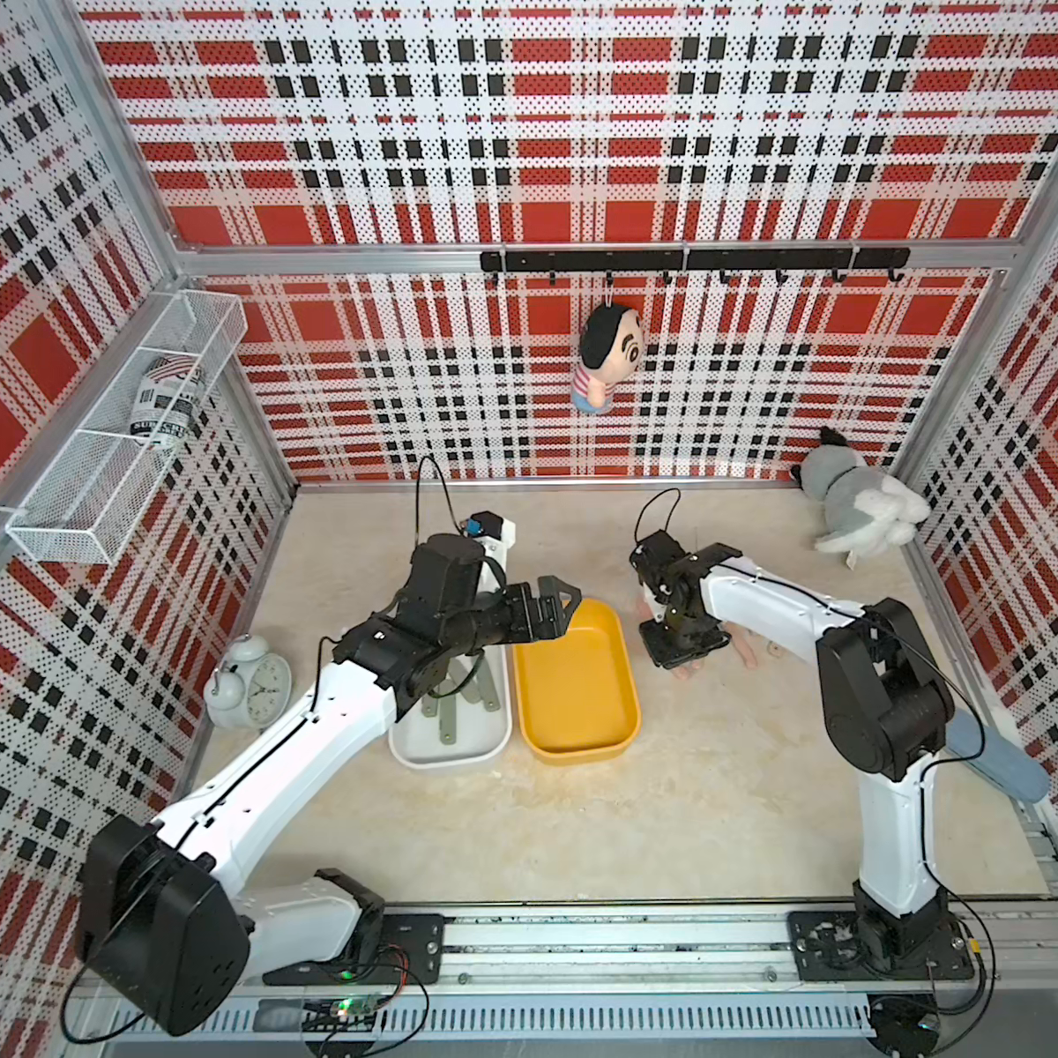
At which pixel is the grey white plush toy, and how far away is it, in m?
(868, 511), 1.041 m
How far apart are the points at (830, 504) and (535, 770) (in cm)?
67.8
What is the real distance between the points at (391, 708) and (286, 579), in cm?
66.0
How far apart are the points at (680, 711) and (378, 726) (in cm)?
52.6
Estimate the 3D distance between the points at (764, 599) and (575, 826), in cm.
42.1
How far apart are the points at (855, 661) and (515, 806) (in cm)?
51.4
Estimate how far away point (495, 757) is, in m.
0.837
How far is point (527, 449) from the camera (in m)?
1.247
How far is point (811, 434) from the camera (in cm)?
121.3
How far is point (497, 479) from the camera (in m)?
1.294
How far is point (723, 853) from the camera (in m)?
0.820
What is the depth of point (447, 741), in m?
0.911
